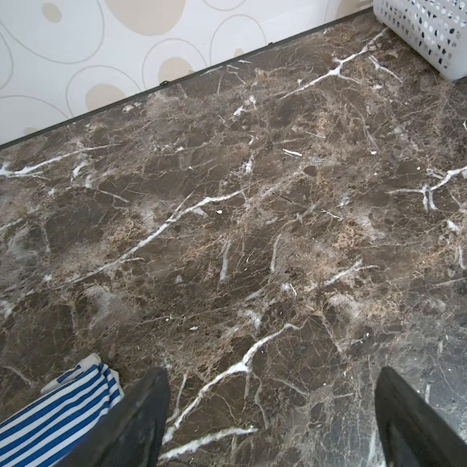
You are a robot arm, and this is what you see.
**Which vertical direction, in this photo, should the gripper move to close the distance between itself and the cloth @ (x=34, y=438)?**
down

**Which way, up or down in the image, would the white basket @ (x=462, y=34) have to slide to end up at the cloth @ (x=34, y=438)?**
down

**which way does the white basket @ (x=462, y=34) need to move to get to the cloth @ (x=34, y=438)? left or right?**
left

